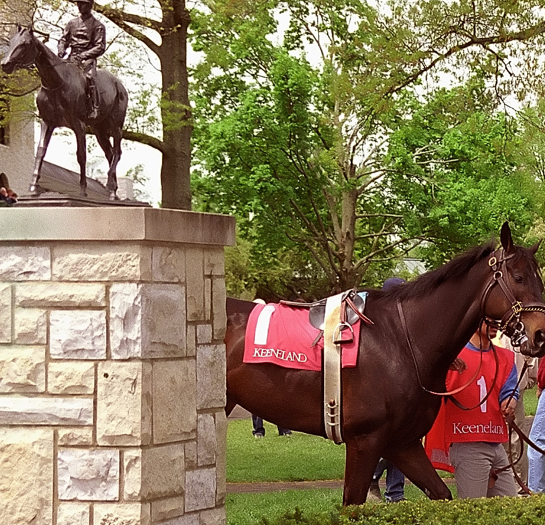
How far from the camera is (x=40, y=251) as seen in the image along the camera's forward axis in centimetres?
444

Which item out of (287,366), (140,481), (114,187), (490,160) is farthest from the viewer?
(490,160)

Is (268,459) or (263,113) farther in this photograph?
(263,113)

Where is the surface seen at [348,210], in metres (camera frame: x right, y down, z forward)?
(2.61, -1.78, 33.95)

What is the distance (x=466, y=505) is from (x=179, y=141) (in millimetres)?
12474

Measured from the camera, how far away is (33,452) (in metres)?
4.40

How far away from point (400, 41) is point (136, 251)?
8792 mm

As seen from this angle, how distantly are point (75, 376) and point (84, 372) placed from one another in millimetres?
44

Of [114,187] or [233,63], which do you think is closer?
[114,187]

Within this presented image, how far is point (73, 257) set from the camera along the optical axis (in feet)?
14.4

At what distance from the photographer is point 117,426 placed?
4.33m

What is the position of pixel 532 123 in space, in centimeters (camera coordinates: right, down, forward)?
(347, -186, 1306)

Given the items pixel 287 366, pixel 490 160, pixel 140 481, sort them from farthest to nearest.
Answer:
pixel 490 160 → pixel 287 366 → pixel 140 481

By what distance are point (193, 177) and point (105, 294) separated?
1122 inches

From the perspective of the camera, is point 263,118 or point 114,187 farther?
point 263,118

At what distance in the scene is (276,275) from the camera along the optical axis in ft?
129

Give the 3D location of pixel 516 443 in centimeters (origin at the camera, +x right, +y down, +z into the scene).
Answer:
(252, 187, 1016)

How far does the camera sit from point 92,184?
8265mm

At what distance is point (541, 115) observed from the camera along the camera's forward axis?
14.0m

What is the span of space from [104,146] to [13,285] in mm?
1286

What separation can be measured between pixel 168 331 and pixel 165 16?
13.2 meters

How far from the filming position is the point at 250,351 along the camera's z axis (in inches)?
291

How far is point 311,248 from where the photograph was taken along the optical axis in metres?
33.2
